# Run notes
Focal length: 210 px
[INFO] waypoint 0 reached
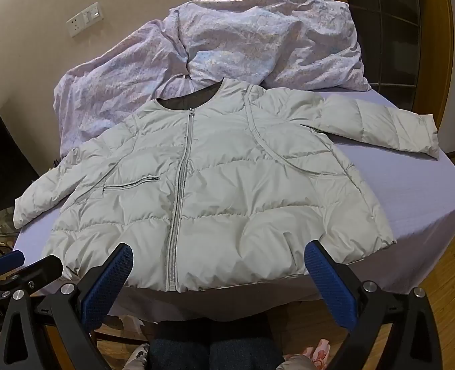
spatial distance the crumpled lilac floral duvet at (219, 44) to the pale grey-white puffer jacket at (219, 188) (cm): 49.8
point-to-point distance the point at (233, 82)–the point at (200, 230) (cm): 45.2
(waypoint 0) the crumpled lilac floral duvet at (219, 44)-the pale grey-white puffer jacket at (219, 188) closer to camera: pale grey-white puffer jacket
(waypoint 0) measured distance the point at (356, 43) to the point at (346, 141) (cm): 50.1
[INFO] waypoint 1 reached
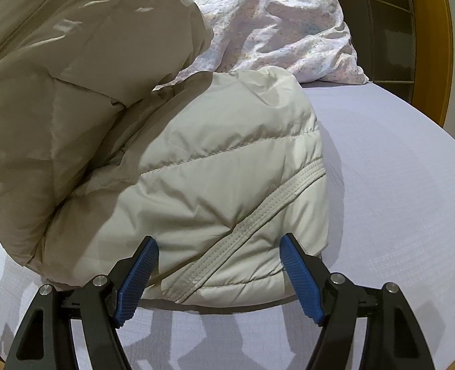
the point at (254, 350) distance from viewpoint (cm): 9.8
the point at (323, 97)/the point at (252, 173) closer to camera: point at (252, 173)
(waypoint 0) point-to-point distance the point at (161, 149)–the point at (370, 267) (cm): 42.4
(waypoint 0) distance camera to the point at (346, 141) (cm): 38.4
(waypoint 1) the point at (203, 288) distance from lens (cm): 10.3
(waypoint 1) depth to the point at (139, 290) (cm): 7.9
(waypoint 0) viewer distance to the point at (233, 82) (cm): 53.2
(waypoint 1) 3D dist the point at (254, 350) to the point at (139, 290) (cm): 8.3
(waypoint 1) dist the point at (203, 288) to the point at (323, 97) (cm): 38.2
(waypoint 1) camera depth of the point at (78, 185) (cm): 12.2
